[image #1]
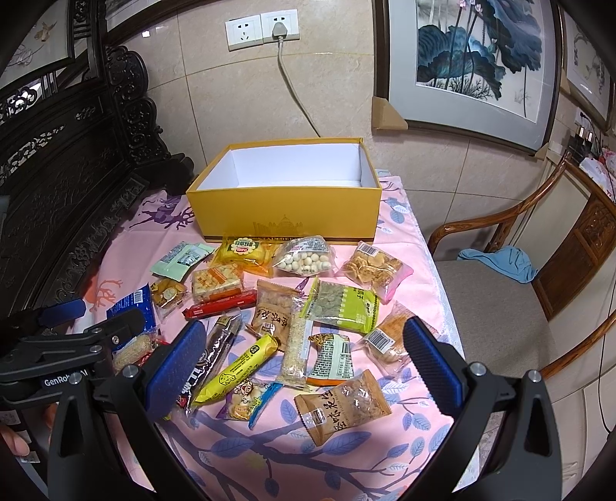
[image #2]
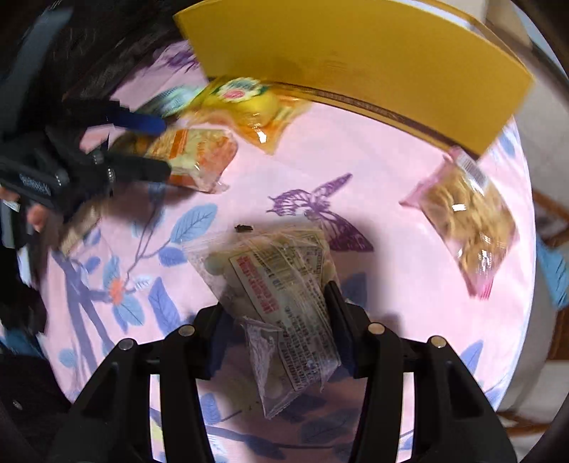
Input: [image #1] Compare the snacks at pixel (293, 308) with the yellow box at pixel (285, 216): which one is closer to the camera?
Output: snacks
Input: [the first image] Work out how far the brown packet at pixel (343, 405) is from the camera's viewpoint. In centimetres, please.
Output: 22.2
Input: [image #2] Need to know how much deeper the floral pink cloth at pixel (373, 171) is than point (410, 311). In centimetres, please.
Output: 3.7
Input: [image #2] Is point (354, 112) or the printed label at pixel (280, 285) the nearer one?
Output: printed label at pixel (280, 285)
